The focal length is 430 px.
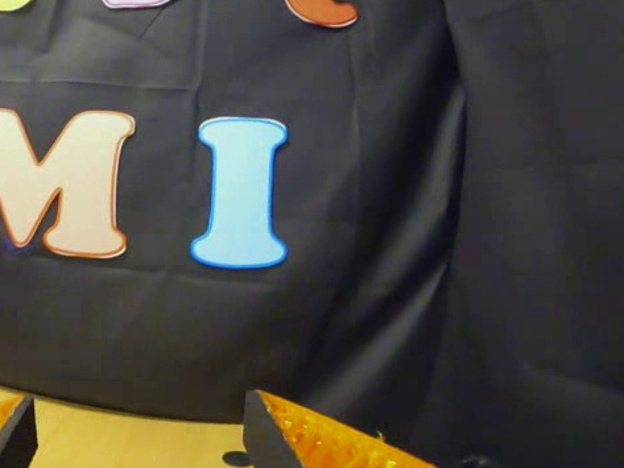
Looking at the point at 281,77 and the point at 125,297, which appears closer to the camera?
the point at 125,297

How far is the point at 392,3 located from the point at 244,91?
1.648 ft

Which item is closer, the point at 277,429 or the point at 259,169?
the point at 277,429

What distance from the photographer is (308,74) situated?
2.801ft

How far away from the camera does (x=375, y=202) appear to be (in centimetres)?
87.5

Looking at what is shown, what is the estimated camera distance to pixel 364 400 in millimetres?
913

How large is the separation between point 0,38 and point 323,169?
0.770m

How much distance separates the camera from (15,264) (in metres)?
0.645

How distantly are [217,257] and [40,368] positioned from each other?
1.399 feet

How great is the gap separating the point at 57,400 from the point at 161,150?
1.949ft

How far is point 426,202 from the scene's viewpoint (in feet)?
3.043

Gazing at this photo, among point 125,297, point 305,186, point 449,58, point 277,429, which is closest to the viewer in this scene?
point 277,429

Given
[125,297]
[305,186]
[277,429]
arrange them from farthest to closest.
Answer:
[305,186]
[125,297]
[277,429]

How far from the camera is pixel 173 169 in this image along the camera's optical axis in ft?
2.477

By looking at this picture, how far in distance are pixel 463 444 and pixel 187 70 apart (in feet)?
3.469

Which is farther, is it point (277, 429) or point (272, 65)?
point (272, 65)

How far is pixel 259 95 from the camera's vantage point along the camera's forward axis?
2.682 ft

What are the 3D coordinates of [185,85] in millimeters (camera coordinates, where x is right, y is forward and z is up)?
(-234, 773, 338)

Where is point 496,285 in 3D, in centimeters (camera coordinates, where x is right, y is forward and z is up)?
(39.1, 81.9, -11.7)

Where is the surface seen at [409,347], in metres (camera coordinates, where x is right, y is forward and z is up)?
(0.242, 0.945, -0.286)

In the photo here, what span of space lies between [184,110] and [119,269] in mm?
373

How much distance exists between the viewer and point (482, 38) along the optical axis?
0.865 metres

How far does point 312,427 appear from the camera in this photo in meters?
0.129
